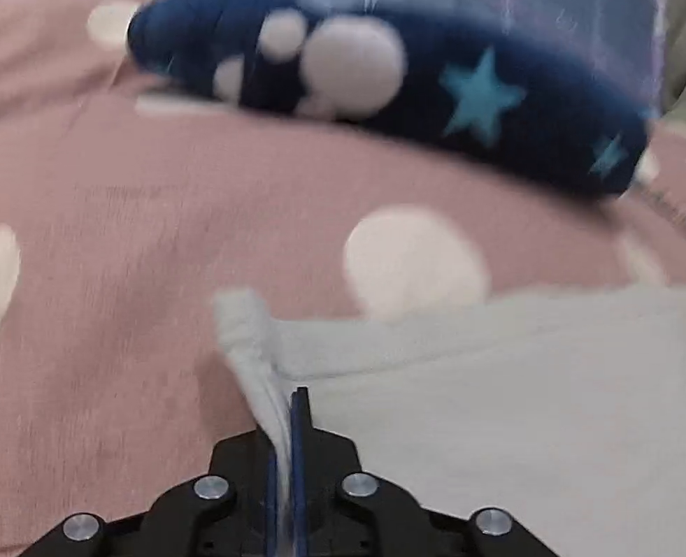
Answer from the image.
[INFO] the spot at (208, 350) to the spot at (630, 404) dist (cm): 17.7
[INFO] real distance the spot at (587, 147) to the spot at (17, 444) (cm): 32.1
[INFO] straight-line distance the spot at (504, 17) to the spot at (510, 105) (cm): 67.7
[INFO] depth reading for the spot at (208, 350) (cm): 13.6
[INFO] the spot at (90, 61) depth from viewpoint (cm): 27.3
[INFO] further back: the spot at (17, 444) or the spot at (587, 147): spot at (587, 147)
[INFO] the spot at (510, 105) vs the spot at (630, 404) farther: spot at (510, 105)
[INFO] depth reading for the spot at (504, 17) (cm): 71.1
